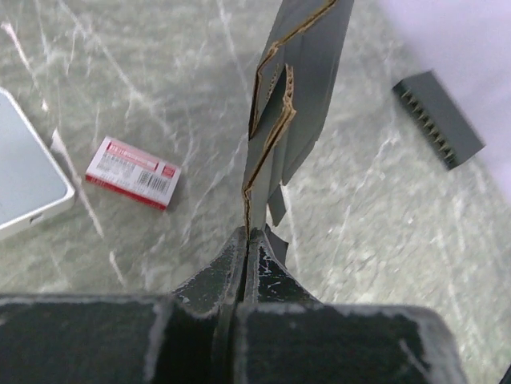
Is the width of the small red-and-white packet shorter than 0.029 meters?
no
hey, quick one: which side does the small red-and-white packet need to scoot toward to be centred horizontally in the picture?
right
